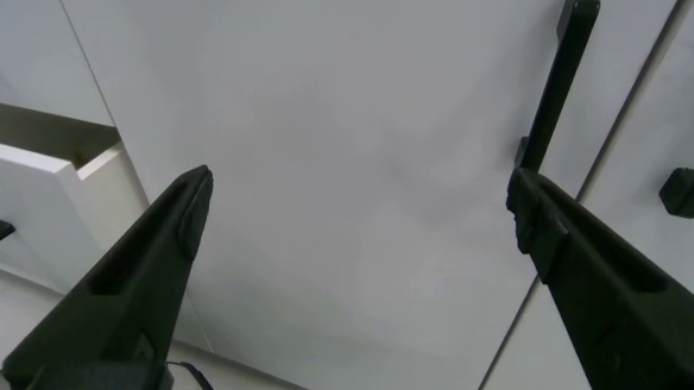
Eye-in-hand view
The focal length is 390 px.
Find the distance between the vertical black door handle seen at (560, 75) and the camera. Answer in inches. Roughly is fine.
7 in

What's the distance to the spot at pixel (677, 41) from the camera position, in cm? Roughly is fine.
18 cm

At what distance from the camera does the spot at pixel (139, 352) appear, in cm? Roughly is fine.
8 cm

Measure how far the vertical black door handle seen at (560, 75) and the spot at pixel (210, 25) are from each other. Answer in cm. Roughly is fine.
21 cm

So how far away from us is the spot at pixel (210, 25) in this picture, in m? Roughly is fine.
0.25 m

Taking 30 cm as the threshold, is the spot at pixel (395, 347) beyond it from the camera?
Yes

